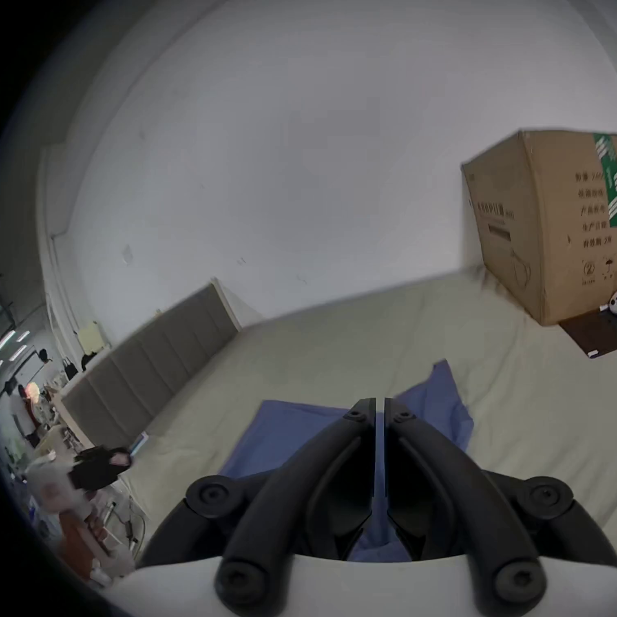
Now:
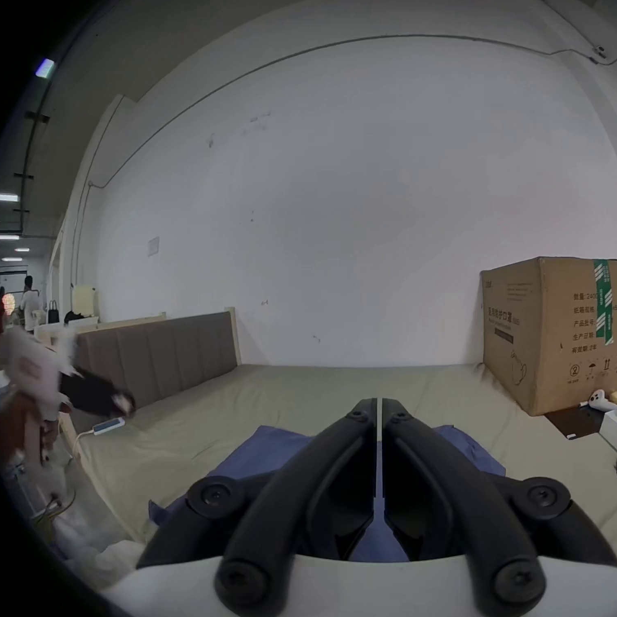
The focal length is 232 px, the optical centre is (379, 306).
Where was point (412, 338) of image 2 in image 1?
[399, 253]
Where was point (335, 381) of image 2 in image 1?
[327, 321]
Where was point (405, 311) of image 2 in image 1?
[384, 225]
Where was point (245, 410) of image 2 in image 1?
[244, 380]
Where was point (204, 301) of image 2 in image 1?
[188, 284]
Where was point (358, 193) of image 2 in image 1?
[299, 116]
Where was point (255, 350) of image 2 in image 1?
[249, 309]
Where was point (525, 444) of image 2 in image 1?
[538, 368]
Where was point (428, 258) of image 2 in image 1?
[396, 162]
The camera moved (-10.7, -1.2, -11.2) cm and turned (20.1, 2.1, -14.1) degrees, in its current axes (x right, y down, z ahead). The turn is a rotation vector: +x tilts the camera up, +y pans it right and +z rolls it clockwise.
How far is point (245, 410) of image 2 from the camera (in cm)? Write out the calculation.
In image 1: (244, 380)
Lens distortion: too large to triangulate
Estimated depth ≈ 71.6 cm
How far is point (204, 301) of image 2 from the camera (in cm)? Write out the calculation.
In image 1: (188, 284)
Lens distortion: too large to triangulate
Estimated depth ≈ 138.4 cm
